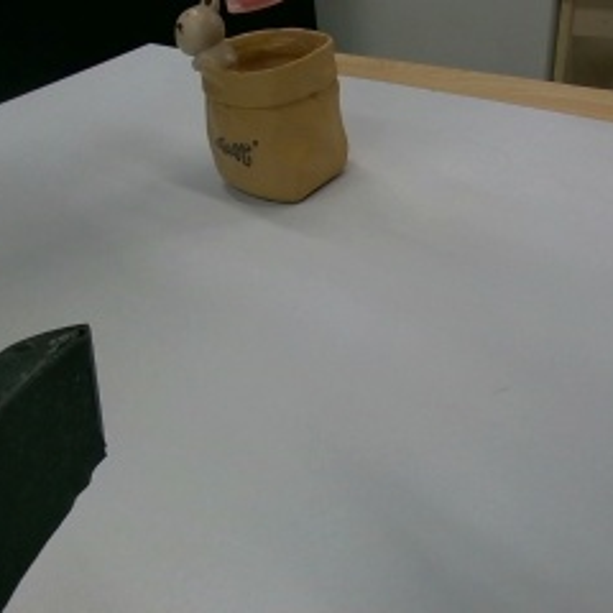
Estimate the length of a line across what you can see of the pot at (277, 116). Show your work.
Physical size ≈ 7.6 cm
Edge pixels: (205, 115), (336, 74)
Apparent size = √((336 - 205)² + (115 - 74)²) = 137 px
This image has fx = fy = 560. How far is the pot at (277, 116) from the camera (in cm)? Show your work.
Depth = focal length × physical size / apparent size = 560 × 7.6 / 137 = 31.1 cm
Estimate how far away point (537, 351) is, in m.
0.210
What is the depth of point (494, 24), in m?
1.358
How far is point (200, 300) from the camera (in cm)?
26.7
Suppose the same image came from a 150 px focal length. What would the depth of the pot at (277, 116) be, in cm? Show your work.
Depth = focal length × physical size / apparent size = 150 × 7.6 / 137 = 8.3 cm
